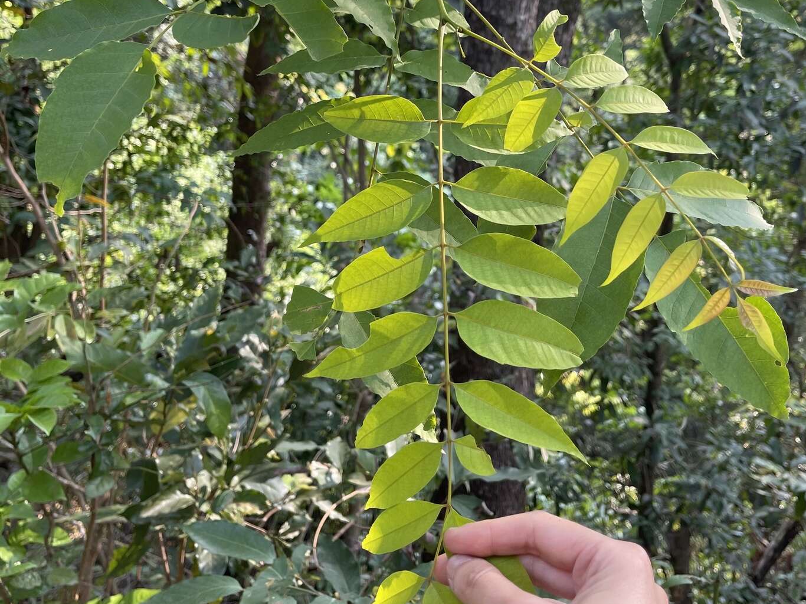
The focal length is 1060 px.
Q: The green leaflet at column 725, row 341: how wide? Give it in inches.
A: Around 1.5 in, I'd say.
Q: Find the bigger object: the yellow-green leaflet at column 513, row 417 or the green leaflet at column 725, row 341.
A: The green leaflet is larger.
